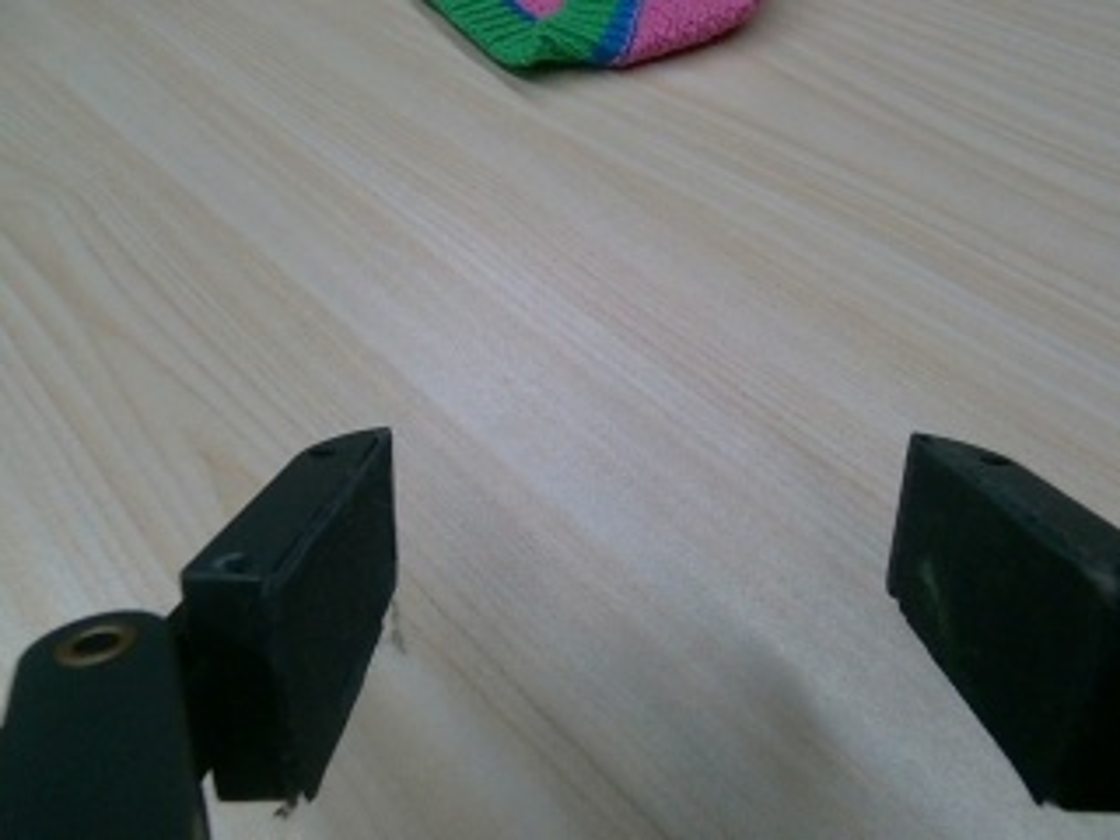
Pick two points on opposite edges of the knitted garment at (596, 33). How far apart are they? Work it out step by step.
True size ≈ 7.7 cm
Edge pixels: (463, 33), (722, 33)
Size in the image = 722 - 463 = 259 px
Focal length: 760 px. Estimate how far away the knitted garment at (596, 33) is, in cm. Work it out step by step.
Depth = focal length × true size / size in the image = 760 × 7.7 / 259 = 22.6 cm
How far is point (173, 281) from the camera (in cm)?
17.7
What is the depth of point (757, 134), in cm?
20.2
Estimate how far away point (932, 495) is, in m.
0.089
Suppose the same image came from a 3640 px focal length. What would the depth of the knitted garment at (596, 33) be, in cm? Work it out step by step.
Depth = focal length × true size / size in the image = 3640 × 7.7 / 259 = 108.2 cm
